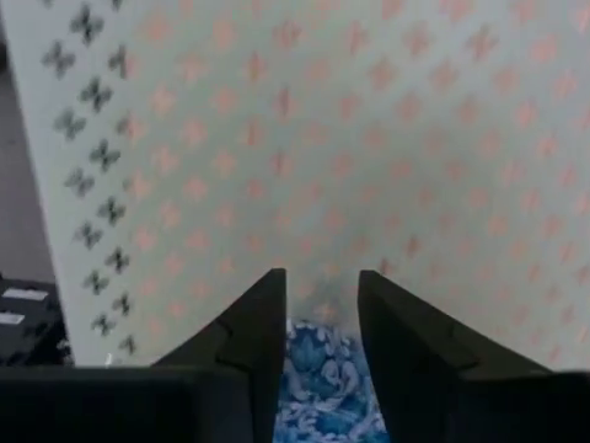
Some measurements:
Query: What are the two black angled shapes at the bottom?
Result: Gripper fingers
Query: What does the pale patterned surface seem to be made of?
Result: It looks like printed fabric or paper, though the blur makes it hard to be sure.
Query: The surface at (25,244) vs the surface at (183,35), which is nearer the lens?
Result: The surface at (183,35).
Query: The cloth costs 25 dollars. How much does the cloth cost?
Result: 25 dollars
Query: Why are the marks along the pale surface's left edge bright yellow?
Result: They aren't yellow; the marks along the left edge are dark, close to black.
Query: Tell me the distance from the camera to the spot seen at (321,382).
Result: 126 mm.
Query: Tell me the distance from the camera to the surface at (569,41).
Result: 99 mm.
